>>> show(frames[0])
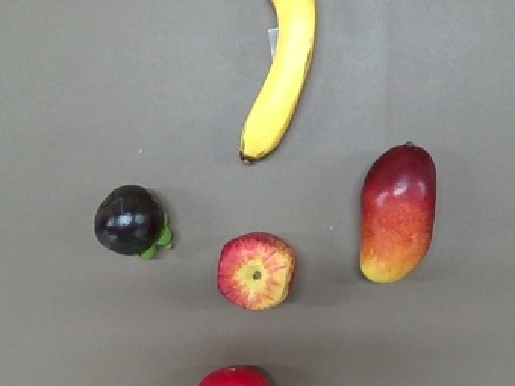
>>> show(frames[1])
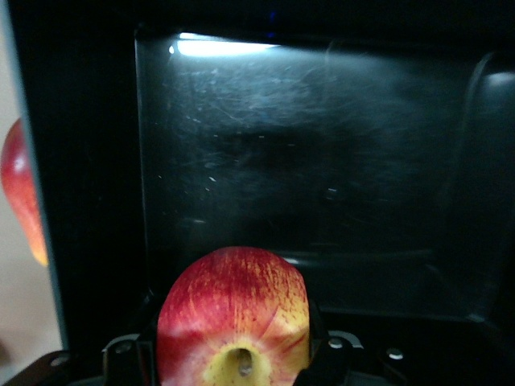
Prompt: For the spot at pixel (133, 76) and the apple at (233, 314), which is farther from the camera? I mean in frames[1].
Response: The spot at pixel (133, 76).

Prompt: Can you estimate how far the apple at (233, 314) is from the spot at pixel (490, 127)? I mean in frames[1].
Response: 22.1 cm.

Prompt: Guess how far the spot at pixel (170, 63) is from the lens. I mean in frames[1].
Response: 21.1 cm.

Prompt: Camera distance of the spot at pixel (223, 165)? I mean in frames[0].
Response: 54.7 cm.

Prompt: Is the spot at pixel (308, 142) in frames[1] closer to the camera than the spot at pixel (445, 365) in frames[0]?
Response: Yes.

